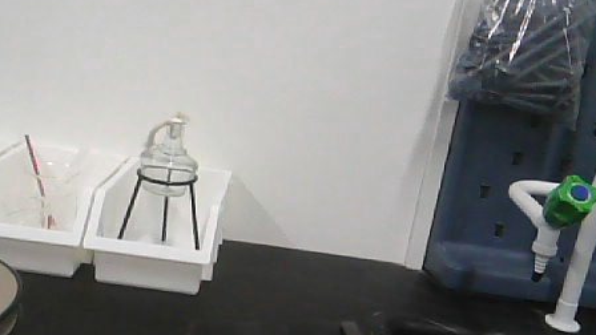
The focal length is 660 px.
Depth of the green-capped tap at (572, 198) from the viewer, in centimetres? About 63.9 centimetres.
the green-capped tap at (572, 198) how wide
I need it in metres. About 0.055 metres.
